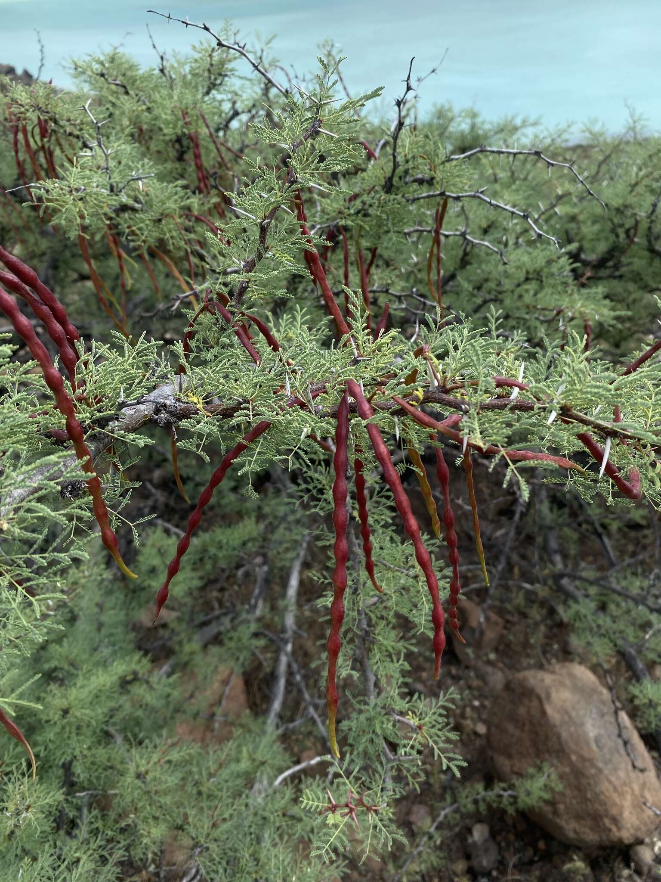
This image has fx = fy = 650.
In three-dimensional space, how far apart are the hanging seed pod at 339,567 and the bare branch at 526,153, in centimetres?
32.1 centimetres.
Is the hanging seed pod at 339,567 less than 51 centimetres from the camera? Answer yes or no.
Yes.
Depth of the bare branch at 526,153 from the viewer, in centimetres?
42.4 centimetres.
